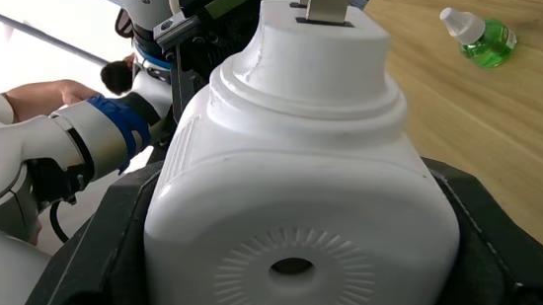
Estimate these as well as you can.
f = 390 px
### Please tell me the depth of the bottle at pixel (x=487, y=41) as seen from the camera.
414 millimeters

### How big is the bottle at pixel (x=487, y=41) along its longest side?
87 millimeters

